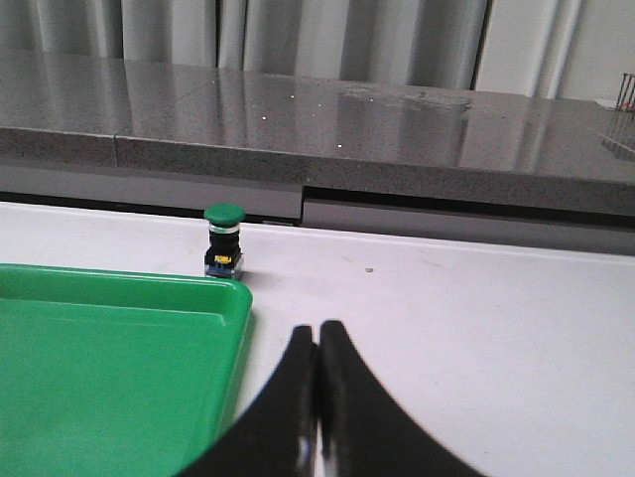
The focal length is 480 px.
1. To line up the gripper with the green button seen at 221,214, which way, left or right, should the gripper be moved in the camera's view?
Left.
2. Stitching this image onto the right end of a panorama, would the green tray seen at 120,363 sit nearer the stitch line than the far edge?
Yes.
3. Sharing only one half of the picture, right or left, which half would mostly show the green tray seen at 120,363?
Left.
